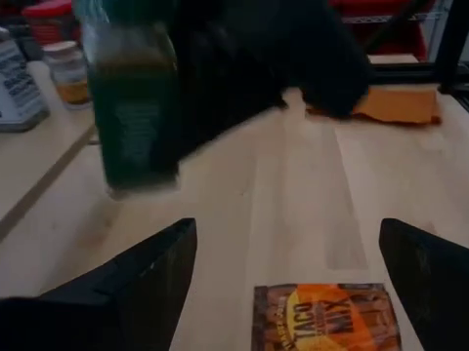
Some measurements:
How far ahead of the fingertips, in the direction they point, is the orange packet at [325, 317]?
I'd say 0.122 m.
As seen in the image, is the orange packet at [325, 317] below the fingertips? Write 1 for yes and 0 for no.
1.
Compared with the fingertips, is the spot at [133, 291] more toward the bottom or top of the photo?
The spot at [133, 291] is nearer the bottom of the photo than the fingertips.
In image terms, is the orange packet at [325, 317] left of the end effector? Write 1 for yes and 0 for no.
0
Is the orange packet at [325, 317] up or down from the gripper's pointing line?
Move down.
